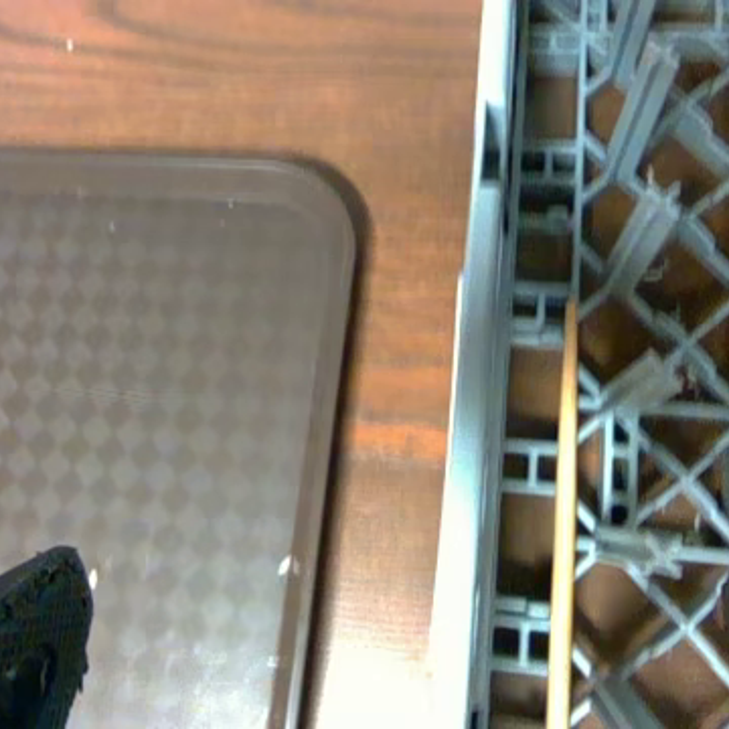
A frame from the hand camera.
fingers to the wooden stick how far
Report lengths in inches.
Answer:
Straight-line range from the fingertips to the wooden stick: 6.8 inches.
